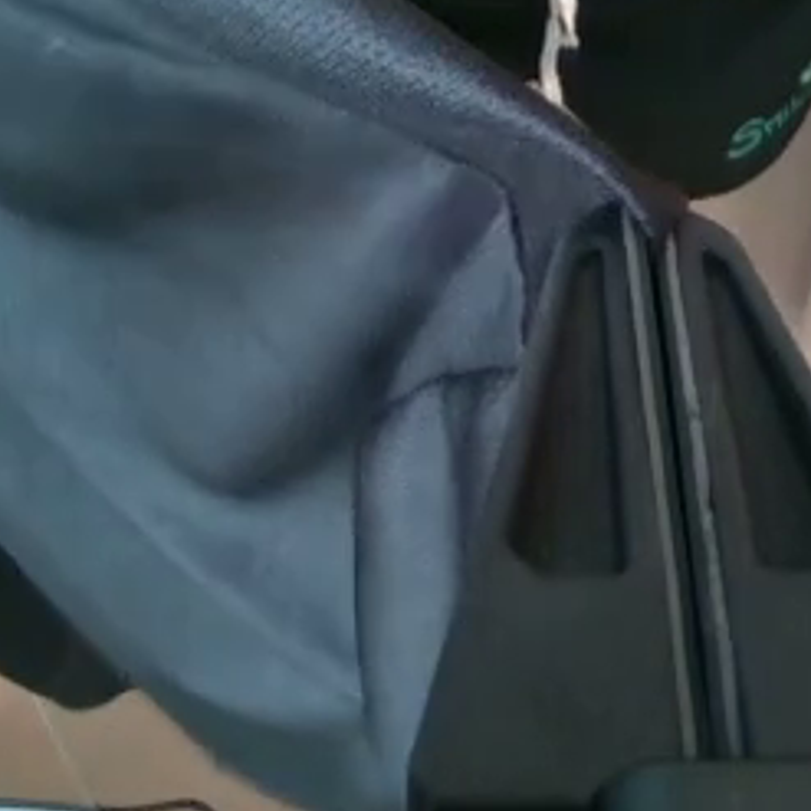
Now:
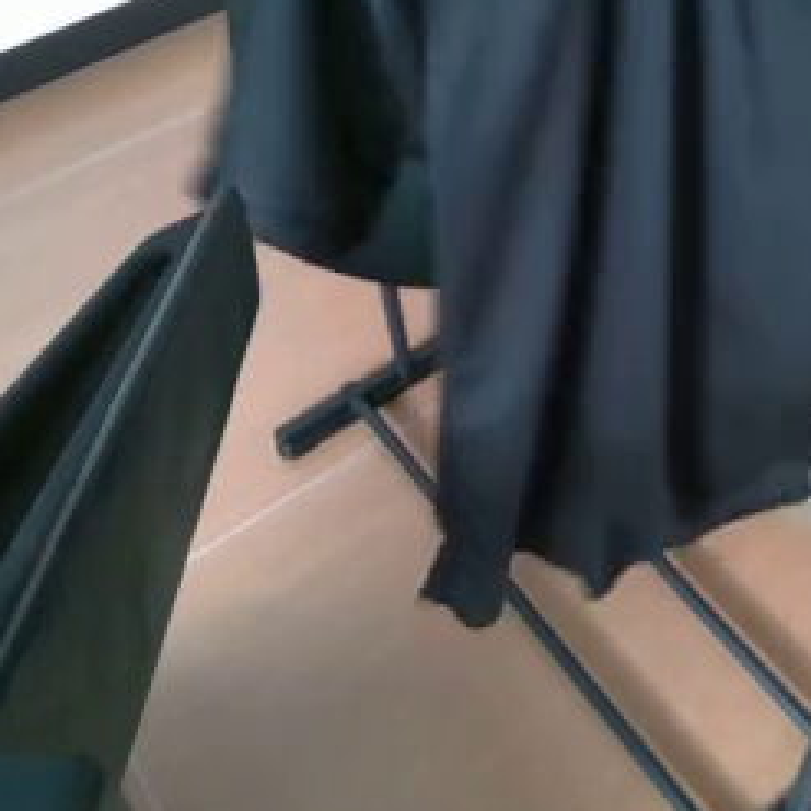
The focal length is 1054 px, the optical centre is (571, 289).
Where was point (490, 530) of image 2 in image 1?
hidden
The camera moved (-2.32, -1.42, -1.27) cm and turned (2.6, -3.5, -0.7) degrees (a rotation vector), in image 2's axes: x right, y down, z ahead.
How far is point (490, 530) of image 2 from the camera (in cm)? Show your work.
In image 1: hidden, so can't triangulate
Depth by eye ≈ 65.1 cm
